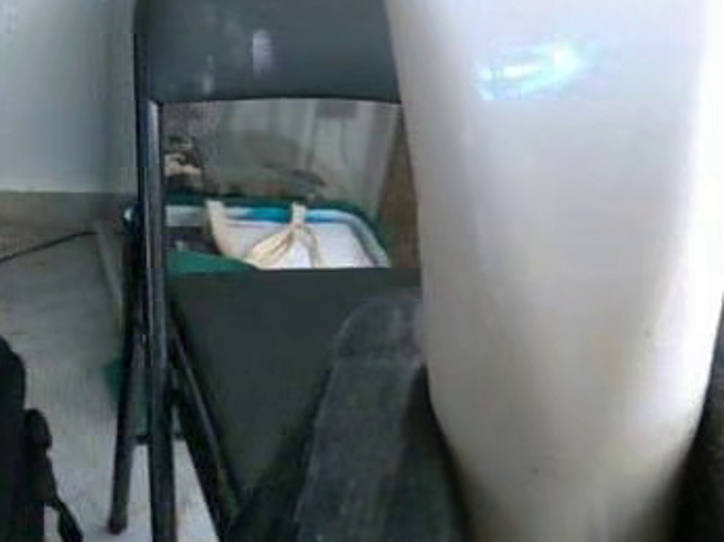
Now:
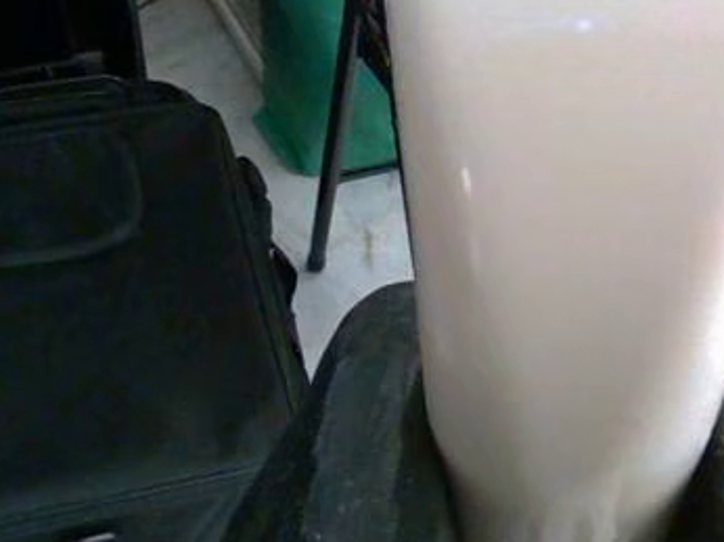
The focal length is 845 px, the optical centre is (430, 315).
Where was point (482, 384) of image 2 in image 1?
moved
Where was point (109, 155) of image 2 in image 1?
out of view
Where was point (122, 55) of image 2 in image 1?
out of view
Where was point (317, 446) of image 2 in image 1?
on the gripper
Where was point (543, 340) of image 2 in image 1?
moved
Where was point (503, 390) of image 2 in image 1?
moved
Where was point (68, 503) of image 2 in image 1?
out of view
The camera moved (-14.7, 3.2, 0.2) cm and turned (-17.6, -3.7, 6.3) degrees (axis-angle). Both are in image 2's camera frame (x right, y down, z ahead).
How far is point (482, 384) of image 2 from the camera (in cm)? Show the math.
Match in image 1: it moved, so can't triangulate
Depth by eye ≈ 5.8 cm
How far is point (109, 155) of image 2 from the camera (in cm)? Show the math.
Match in image 1: out of view, so can't triangulate
Depth by eye ≈ 80.6 cm
